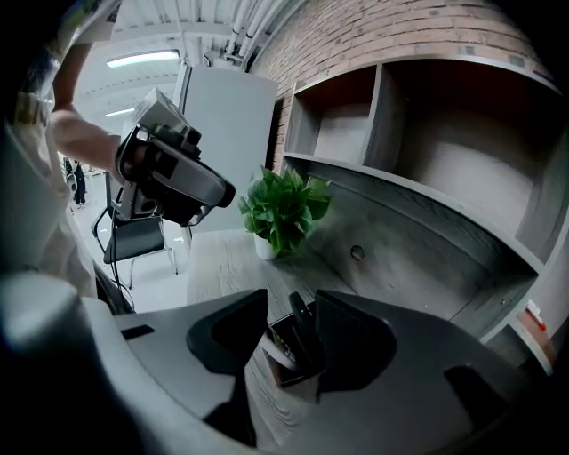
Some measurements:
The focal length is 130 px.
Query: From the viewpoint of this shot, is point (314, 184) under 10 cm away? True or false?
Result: False.
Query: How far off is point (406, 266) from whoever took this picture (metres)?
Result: It's about 0.247 m away.
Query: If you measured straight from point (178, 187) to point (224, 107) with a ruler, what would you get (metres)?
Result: I'd say 0.783 m.
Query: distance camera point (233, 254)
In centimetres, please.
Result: Looks like 44.4 cm.
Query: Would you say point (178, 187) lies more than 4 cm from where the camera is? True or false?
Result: True.
